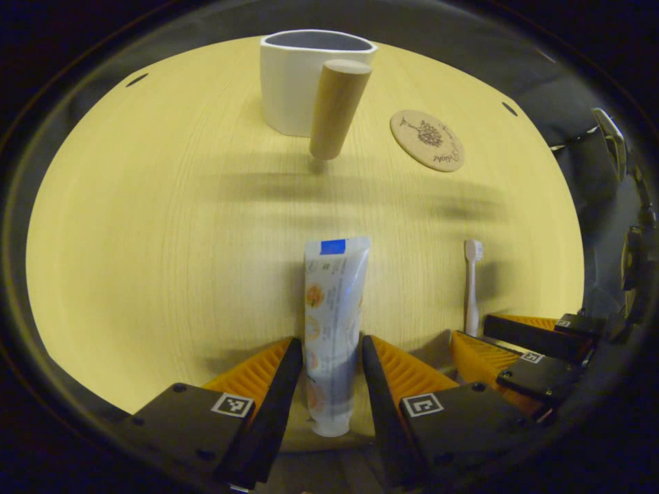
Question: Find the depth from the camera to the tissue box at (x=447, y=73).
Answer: not in the image

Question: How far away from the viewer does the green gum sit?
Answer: not in this picture

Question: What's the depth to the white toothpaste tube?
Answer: 110 mm

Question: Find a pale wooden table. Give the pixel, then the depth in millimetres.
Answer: (x=154, y=260), 129 mm

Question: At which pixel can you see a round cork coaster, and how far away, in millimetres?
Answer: (x=426, y=139), 189 mm

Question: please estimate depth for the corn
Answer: not in view

